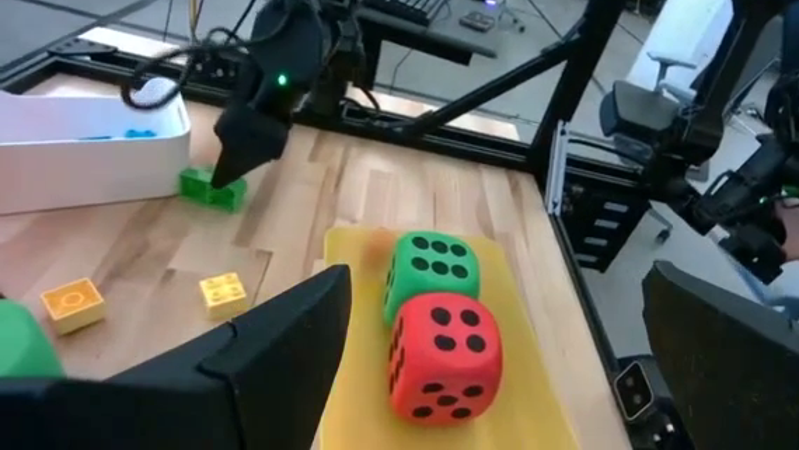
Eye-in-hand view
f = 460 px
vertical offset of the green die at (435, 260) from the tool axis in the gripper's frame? Move 14.1cm down.
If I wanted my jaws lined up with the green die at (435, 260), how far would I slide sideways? Best guess: 2.7cm left.
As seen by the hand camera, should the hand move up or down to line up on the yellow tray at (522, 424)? The gripper should go down.
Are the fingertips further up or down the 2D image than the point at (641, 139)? The fingertips are further down in the 2D image.
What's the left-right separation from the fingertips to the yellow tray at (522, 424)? Estimate: 5.1cm right.
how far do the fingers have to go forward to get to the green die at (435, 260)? The green die at (435, 260): 28.5cm.
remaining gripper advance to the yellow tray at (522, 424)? Approx. 21.5cm.
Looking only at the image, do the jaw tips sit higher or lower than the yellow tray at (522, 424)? In the image, the jaw tips appear higher than the yellow tray at (522, 424).
